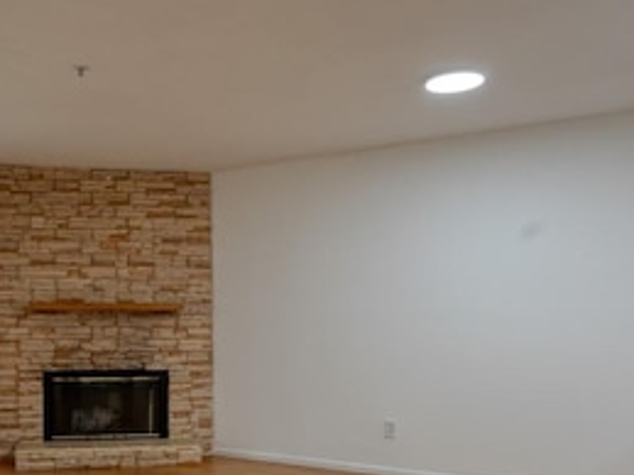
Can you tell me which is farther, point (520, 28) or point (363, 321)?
point (363, 321)

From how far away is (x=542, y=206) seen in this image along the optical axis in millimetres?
4942

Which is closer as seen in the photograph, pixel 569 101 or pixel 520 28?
pixel 520 28

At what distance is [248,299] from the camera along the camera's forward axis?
5.72m

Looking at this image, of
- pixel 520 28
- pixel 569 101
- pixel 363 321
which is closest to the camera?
pixel 520 28

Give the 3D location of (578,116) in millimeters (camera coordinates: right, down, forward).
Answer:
(1559, -730, 4869)

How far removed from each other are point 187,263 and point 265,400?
1.33 meters

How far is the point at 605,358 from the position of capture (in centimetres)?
468

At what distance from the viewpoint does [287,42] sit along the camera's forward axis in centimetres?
327

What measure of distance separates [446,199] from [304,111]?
136 centimetres

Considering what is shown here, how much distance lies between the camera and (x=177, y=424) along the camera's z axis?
5.57m

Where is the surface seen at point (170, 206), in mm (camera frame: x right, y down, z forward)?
(-1284, -259, 5801)

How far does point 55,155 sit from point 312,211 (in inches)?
81.1

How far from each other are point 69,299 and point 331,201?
89.0 inches

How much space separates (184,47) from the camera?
3.21 m

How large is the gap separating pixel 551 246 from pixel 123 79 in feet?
9.69

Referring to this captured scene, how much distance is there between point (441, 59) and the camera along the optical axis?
3.66 meters

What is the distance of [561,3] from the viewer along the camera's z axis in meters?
3.13

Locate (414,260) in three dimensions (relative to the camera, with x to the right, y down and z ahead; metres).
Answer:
(0.65, 0.19, 5.23)

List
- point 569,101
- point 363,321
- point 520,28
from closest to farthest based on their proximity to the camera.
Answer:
1. point 520,28
2. point 569,101
3. point 363,321

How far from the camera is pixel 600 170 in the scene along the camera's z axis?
4832 mm

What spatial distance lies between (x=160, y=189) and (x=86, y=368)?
164 centimetres
